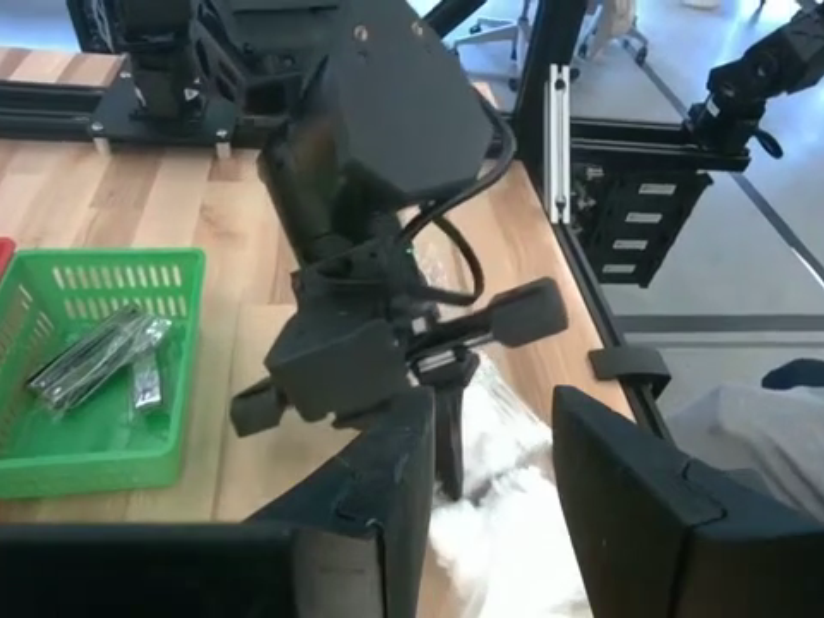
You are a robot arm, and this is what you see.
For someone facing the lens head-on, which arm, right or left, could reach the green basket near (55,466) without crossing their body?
right
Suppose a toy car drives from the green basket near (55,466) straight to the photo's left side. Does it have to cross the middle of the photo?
no
